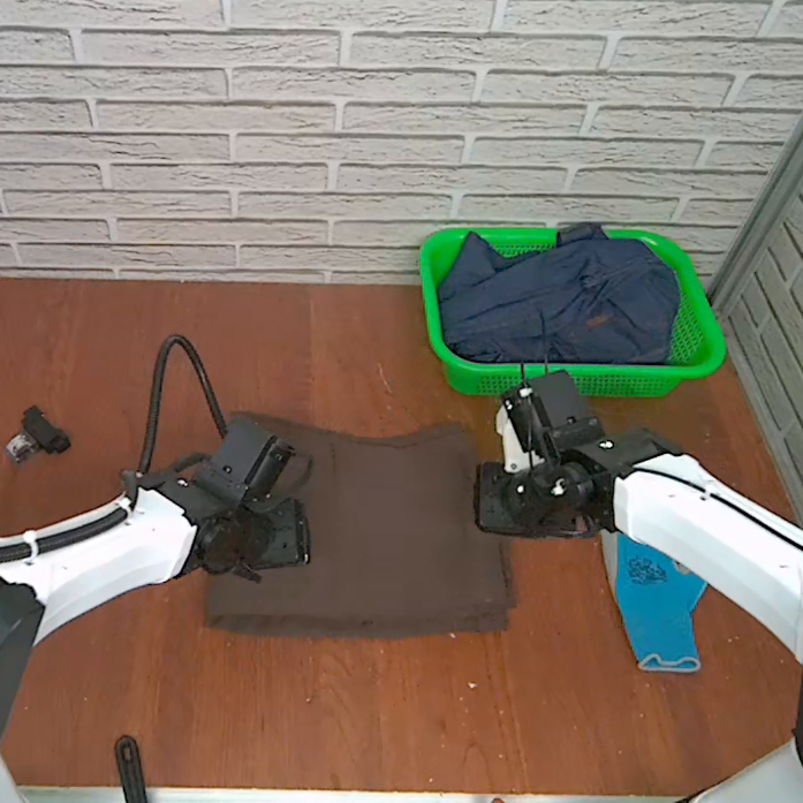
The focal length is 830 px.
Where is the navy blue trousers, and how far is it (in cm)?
(592, 300), 112.9 cm
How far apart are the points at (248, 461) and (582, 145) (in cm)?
68.3
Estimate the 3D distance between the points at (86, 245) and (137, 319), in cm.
13.4
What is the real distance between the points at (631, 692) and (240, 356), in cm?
63.5
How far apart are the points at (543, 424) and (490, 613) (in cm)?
28.0
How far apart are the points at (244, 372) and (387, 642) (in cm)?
40.7
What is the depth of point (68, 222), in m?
1.178
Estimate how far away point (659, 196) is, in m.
1.168
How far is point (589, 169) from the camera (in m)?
1.132
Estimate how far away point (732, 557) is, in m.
0.544
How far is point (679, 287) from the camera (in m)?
1.145
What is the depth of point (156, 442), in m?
0.765
